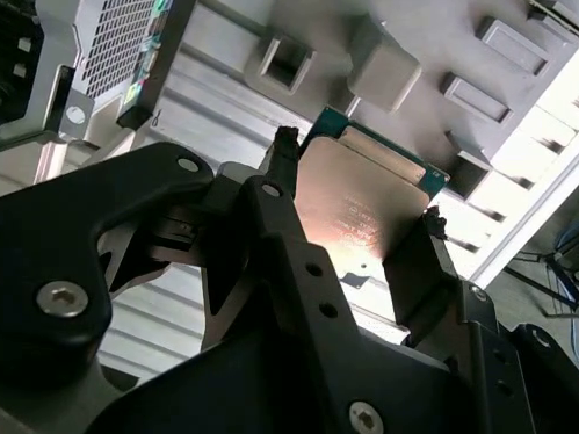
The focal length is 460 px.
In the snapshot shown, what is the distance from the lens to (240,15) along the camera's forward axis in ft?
1.16

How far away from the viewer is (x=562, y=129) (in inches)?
14.90

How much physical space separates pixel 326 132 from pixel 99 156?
0.21 meters

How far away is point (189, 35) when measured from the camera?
363mm

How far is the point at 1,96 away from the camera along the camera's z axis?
33.7 centimetres

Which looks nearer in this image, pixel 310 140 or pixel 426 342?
pixel 426 342

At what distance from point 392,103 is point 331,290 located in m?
0.17

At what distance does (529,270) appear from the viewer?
4.460 feet

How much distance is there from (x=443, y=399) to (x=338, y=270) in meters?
0.08

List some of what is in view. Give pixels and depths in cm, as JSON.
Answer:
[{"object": "cpu", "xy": [360, 200], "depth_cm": 14.1}]

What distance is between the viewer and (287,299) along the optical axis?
0.08 meters

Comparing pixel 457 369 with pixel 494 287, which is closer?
pixel 457 369

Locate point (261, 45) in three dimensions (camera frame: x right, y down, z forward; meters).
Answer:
(-0.021, -0.132, 0.359)

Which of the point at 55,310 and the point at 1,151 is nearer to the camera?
the point at 55,310

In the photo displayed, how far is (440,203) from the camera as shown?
42.0cm

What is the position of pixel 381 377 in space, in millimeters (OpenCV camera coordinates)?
(14, 24, 69)

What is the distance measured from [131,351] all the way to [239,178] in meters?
0.47

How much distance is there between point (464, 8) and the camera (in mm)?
333
